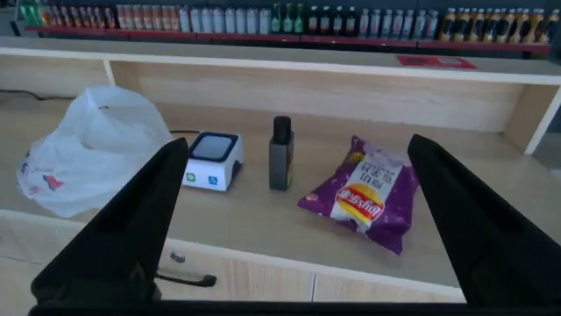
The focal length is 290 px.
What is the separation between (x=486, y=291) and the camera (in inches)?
2.96

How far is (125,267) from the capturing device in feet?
0.235

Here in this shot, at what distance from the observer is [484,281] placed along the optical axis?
0.246ft

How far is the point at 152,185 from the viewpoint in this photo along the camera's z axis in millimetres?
94

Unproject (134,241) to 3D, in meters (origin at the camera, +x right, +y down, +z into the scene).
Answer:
(-0.039, 0.023, 0.077)

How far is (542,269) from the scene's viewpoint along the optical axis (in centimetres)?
6.4

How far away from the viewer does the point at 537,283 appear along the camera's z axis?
0.203ft

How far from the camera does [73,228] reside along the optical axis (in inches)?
18.12

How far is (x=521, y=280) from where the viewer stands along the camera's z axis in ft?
0.209

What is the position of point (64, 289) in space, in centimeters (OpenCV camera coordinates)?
(-4.4, 2.7, 5.9)

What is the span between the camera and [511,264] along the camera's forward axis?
0.066 metres

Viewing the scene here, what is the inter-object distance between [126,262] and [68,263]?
0.039 feet

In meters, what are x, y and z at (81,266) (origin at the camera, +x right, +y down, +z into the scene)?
(-0.045, 0.025, 0.064)
